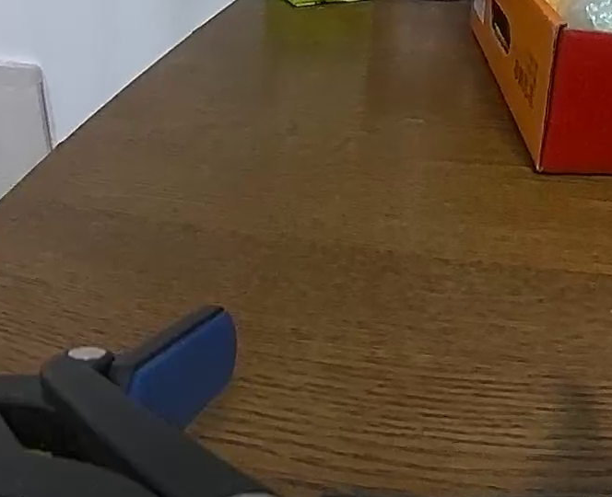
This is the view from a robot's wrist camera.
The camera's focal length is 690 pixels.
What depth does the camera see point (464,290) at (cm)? 23.6 centimetres
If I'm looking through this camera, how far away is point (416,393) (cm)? 20.0 centimetres
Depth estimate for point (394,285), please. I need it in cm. 24.1 centimetres
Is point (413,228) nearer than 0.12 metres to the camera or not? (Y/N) N
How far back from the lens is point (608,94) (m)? 0.268 metres
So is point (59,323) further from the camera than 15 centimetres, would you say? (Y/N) Y
